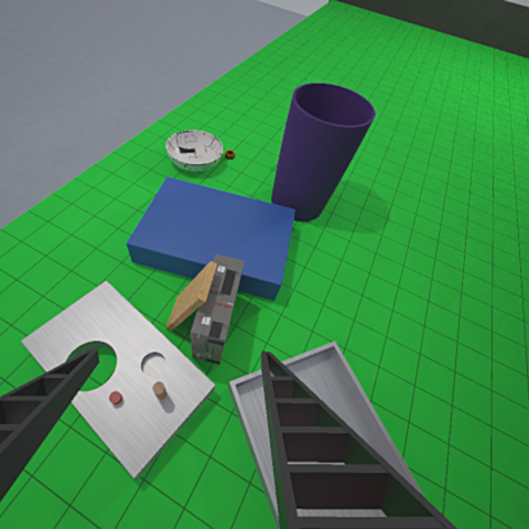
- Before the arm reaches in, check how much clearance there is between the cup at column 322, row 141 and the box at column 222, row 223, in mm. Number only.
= 16
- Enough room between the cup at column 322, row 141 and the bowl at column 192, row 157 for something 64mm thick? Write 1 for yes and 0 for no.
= 1
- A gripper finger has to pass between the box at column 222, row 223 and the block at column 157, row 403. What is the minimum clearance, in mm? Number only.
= 44
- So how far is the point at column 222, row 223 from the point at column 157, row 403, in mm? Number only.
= 215
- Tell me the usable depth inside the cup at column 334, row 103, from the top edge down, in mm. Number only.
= 150
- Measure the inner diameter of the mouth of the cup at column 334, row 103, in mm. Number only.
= 92
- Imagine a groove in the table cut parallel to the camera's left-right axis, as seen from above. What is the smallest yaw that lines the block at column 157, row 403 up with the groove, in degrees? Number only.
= 37
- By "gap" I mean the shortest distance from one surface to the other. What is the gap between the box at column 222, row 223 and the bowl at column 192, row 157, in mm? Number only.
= 50
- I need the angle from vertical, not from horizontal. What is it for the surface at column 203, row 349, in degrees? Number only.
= 0
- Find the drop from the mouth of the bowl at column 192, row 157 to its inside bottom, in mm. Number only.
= 27
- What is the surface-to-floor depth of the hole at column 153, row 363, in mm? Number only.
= 9
